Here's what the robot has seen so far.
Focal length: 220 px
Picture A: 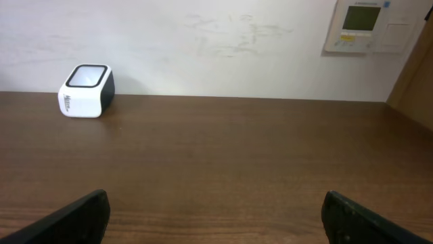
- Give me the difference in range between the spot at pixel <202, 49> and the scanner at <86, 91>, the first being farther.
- About 98 millimetres
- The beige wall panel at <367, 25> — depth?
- About 544 millimetres
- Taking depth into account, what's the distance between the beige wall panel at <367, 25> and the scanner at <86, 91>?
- About 685 millimetres
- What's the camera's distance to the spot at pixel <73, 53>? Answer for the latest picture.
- About 563 millimetres
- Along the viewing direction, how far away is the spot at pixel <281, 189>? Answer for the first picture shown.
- About 335 millimetres
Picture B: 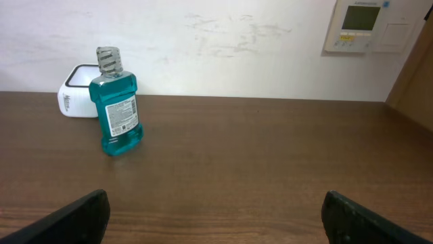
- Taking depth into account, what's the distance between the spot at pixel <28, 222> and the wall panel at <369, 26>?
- About 766 millimetres
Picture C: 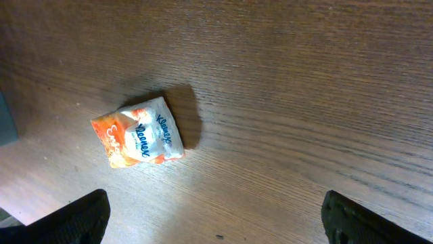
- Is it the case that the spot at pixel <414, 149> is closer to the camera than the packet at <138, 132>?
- Yes
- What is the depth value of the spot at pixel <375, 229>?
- About 65 millimetres
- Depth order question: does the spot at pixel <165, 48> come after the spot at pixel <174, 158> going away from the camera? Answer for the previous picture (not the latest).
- Yes
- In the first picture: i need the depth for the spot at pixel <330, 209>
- About 89 millimetres
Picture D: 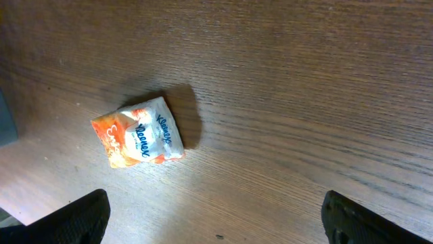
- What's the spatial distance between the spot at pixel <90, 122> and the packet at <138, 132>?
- About 114 millimetres
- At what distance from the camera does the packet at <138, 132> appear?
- About 168 millimetres
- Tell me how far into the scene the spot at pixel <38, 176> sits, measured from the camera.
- About 366 millimetres
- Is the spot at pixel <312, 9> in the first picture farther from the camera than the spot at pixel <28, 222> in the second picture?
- Yes
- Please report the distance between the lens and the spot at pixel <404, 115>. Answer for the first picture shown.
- About 601 millimetres
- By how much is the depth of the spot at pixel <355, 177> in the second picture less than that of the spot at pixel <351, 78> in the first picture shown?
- 251 millimetres
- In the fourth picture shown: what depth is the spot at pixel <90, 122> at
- About 246 millimetres
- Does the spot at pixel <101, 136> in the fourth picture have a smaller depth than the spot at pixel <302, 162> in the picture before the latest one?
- No
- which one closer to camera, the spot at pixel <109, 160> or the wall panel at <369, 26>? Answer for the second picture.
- The spot at pixel <109, 160>
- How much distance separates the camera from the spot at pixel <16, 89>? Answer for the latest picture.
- About 295 millimetres
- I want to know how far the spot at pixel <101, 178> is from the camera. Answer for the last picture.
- About 278 millimetres
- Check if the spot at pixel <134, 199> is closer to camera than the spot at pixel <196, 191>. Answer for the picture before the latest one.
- No
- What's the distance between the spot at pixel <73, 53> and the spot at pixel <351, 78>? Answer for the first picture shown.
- About 758 millimetres
